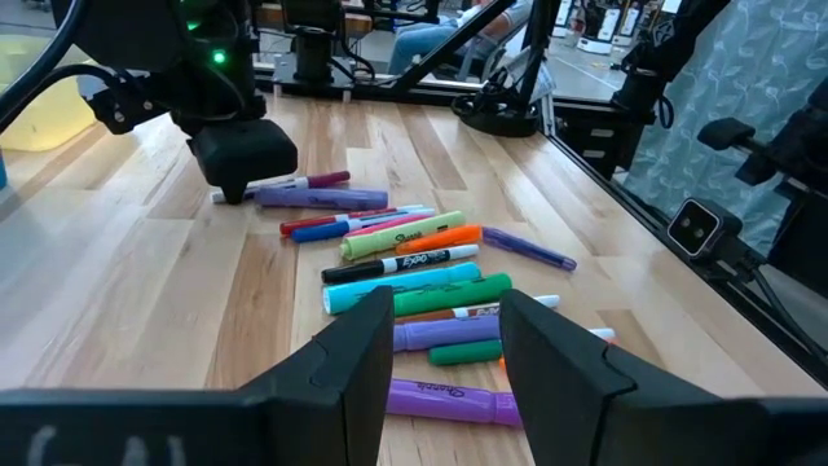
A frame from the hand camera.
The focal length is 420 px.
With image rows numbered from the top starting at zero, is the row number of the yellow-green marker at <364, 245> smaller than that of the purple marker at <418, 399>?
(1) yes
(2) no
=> 1
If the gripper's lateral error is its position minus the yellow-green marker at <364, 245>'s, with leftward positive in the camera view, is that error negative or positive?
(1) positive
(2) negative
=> 2
